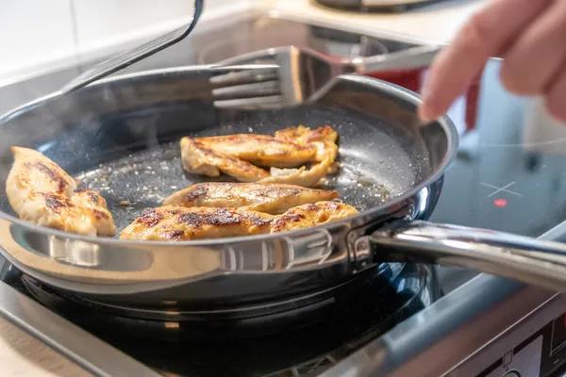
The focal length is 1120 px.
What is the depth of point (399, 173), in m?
0.61
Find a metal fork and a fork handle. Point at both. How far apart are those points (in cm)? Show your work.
Metal fork: pixel (300, 75), depth ≈ 60.0 cm
Fork handle: pixel (398, 59), depth ≈ 76.6 cm
Offset in the image plane ≈ 7.5 cm
Depth offset = 76.6 - 60.0 = 16.6 cm
Total distance = sqrt(offset in the image plane^2 + depth offset^2) = sqrt(7.5^2 + 16.6^2) = 18.2 cm
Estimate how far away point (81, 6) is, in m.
0.80
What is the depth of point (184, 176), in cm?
62.4
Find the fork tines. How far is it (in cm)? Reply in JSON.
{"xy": [247, 87], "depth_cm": 62.6}
